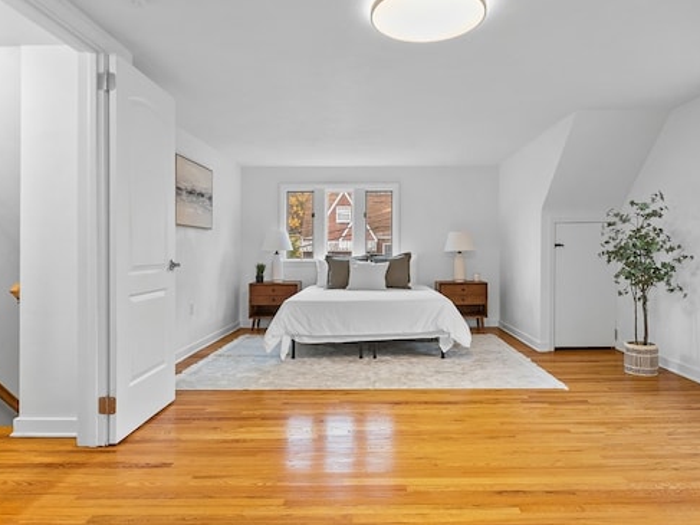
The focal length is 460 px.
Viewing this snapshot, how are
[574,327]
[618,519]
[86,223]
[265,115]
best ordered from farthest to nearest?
[574,327], [265,115], [86,223], [618,519]

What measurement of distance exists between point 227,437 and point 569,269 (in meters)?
3.79

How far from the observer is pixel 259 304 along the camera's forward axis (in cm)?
595

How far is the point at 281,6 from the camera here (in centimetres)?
224

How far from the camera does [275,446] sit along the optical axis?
2.48m

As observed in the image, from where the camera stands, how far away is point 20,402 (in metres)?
2.74

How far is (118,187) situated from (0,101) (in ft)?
3.46

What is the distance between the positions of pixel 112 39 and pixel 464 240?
4.48m

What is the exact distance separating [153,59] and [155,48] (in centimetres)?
18

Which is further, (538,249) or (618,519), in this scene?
(538,249)

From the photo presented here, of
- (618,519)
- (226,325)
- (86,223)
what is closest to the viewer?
(618,519)

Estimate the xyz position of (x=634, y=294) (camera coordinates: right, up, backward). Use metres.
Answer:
(2.53, -0.28, -4.00)

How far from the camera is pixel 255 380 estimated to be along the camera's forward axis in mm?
3756

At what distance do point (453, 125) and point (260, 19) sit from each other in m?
2.41

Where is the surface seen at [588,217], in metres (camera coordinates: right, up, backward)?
(2.51, 0.47, -4.74)

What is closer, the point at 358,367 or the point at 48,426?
the point at 48,426

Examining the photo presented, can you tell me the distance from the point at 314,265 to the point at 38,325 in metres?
3.95

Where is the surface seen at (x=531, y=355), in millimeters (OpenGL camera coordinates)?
(1814, -933, -4548)

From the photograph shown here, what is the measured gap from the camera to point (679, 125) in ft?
12.3

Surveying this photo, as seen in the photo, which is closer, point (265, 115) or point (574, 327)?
point (265, 115)

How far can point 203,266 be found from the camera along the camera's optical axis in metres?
5.14

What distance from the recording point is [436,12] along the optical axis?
216cm

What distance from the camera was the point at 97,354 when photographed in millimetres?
2544
